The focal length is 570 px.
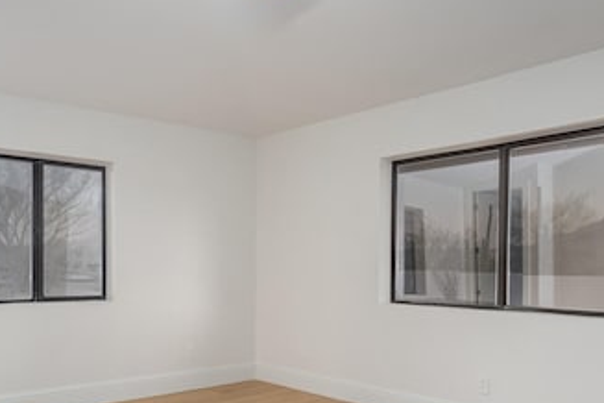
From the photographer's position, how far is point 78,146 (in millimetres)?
4363

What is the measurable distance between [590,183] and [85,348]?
373 cm

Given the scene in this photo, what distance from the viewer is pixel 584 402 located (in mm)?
3568

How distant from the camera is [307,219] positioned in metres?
5.20

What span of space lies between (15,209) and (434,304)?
130 inches

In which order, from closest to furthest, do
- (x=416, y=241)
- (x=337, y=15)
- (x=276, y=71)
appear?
(x=337, y=15), (x=276, y=71), (x=416, y=241)

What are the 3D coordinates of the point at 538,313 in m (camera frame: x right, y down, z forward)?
(1.48, 0.73, 3.86)

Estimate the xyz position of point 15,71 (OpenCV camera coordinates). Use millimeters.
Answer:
(-1897, -864, 3591)

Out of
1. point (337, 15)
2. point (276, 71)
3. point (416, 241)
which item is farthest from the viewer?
point (416, 241)

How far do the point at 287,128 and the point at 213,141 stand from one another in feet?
2.29

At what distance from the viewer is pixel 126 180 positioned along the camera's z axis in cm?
466

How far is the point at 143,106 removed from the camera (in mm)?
4497

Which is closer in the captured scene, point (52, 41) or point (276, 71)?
point (52, 41)

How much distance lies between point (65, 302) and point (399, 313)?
2.62m

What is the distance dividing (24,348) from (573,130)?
4.04 metres

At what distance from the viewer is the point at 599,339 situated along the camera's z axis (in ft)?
11.7

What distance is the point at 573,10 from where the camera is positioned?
3.17 metres

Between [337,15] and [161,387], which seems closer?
[337,15]

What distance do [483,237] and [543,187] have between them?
0.52 meters

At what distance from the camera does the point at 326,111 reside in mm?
4851

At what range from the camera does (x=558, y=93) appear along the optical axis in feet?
12.6

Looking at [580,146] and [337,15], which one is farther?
[580,146]

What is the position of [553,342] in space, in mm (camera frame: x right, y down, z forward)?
(1530, 895, 3745)
